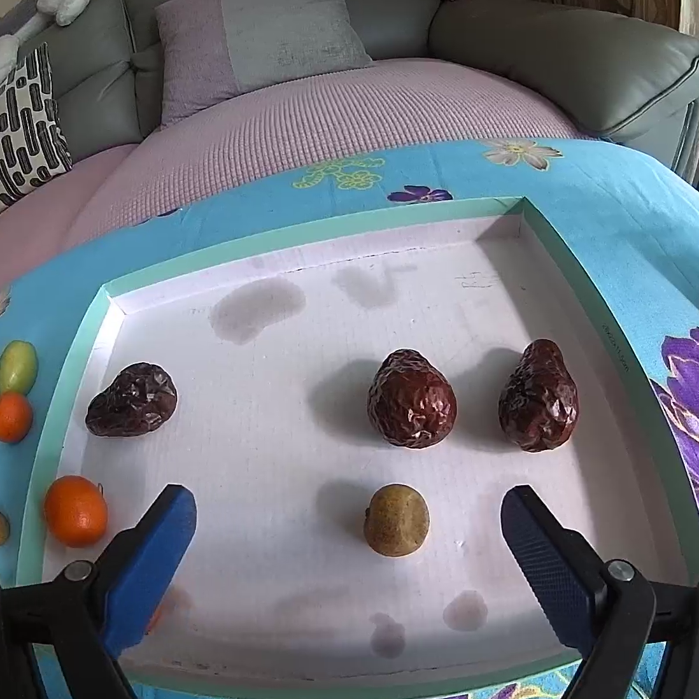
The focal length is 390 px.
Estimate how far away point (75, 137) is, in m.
0.63
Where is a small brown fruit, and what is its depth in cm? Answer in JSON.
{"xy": [398, 513], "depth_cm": 12.5}
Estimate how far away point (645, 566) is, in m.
0.11
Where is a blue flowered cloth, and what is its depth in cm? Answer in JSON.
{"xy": [653, 246], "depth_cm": 20.2}
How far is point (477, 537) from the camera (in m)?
0.13
